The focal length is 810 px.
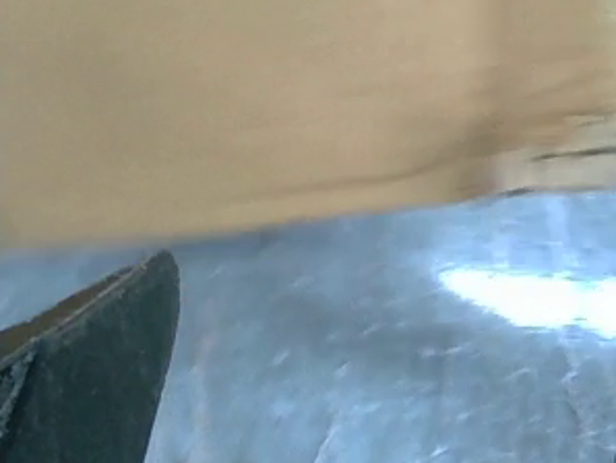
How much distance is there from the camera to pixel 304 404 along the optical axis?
0.343 m

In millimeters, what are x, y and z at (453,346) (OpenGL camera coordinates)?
(61, -48, -338)

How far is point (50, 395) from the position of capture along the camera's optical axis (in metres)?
0.106

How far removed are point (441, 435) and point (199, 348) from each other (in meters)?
0.107

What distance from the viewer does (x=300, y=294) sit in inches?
13.24

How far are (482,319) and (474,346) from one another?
1.2cm

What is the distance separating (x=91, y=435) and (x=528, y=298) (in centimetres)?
24.8

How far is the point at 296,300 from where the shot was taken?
0.337 m

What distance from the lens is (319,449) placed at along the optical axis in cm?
34.5

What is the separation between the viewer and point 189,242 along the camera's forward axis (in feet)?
1.099

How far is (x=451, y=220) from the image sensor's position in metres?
0.331

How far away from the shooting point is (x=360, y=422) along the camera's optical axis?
0.343 m

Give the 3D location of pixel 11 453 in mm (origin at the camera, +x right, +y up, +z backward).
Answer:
(-33, -25, -97)

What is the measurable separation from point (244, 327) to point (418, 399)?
78mm

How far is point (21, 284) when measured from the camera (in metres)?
0.337

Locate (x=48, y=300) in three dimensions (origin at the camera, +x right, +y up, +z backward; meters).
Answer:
(-0.101, -0.027, -0.338)
